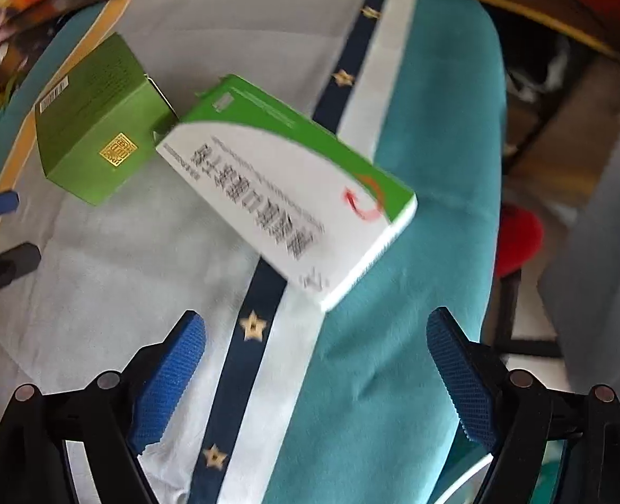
[INFO] the surface at (72, 253)–the surface at (397, 482) distance: 0.283m
[INFO] the surface at (319, 61) range from camera: 0.219m
[INFO] measured distance the surface at (348, 141) to the surface at (166, 329): 0.168m
[INFO] the surface at (397, 482) distance from lens: 0.153m
[INFO] the surface at (85, 266) to the surface at (319, 61) dist: 0.241m
[INFO] camera range to the surface at (72, 253): 0.212m
